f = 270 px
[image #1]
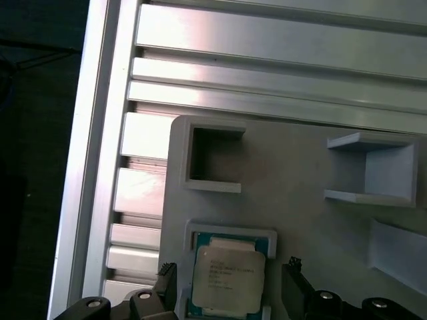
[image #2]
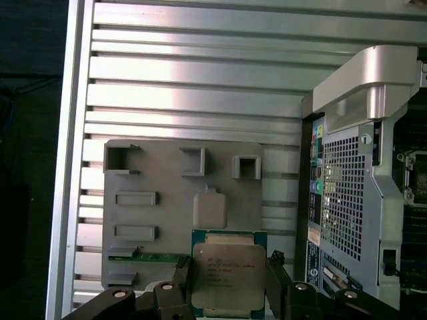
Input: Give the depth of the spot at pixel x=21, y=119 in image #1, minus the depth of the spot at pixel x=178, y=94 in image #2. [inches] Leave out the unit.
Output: 25.8
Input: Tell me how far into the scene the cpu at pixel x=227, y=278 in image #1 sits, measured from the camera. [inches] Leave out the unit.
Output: 6.4
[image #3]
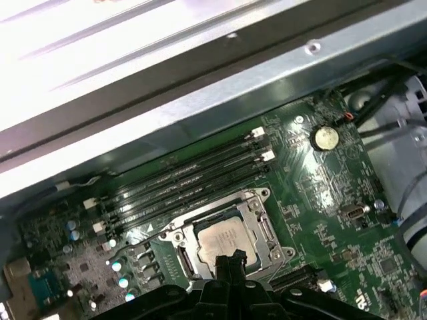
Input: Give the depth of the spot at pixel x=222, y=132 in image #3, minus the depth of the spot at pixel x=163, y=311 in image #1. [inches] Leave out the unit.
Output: 5.0
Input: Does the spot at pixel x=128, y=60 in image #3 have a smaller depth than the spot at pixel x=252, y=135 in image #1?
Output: Nope.
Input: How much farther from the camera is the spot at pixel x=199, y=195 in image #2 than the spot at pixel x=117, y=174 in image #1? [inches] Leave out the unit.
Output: 1.5
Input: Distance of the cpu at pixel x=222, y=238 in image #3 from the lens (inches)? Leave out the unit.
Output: 8.7
